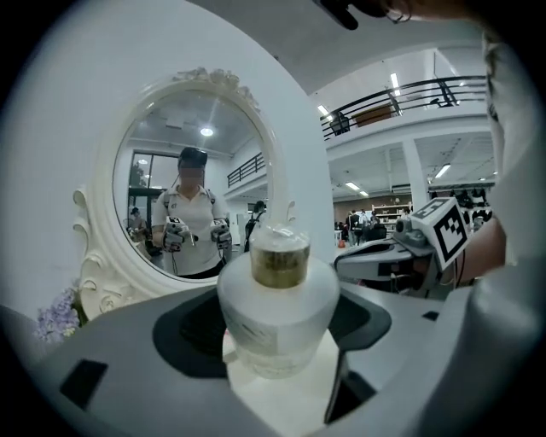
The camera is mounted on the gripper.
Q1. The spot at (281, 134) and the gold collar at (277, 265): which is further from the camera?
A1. spot at (281, 134)

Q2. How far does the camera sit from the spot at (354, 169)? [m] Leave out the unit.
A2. 3.280

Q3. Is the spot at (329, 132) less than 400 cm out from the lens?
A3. yes

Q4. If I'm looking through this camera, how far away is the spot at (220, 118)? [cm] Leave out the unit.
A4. 34.0

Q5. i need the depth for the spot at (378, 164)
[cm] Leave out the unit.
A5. 273.2

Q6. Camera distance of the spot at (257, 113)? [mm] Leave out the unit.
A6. 378

